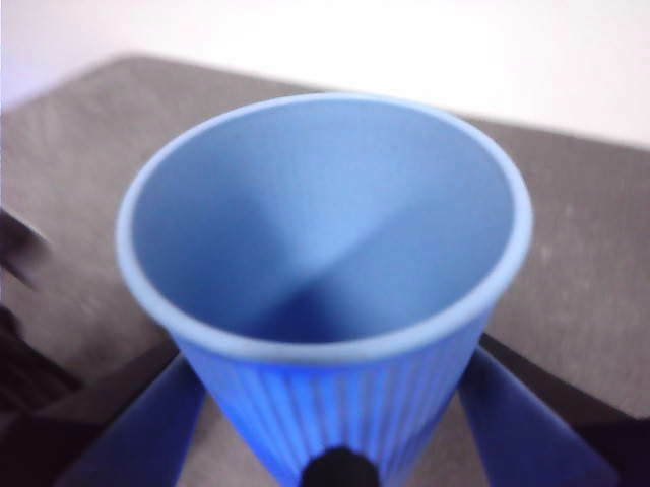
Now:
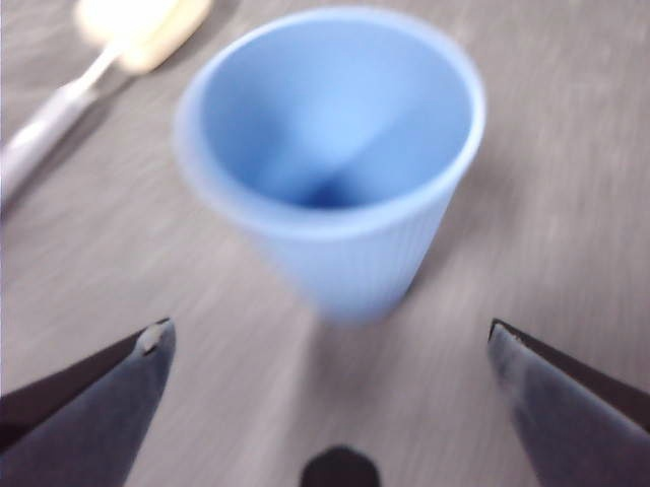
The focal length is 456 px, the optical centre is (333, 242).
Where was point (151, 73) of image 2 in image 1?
hidden
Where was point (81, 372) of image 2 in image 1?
on the gripper
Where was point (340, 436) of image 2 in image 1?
out of view
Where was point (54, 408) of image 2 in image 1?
on the gripper
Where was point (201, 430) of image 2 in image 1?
out of view
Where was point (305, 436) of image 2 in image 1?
out of view
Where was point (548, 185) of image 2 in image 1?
hidden
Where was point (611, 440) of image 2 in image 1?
on the gripper
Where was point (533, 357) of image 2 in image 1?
on the gripper
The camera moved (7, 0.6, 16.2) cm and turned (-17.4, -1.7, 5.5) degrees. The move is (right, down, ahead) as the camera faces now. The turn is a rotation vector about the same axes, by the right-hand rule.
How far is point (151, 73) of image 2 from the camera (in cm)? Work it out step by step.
Match in image 1: hidden, so can't triangulate
Depth by eye ~ 29.6 cm
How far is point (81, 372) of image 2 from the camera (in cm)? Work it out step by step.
Match in image 1: it moves with the camera, so can't triangulate
Depth by eye ~ 9.4 cm
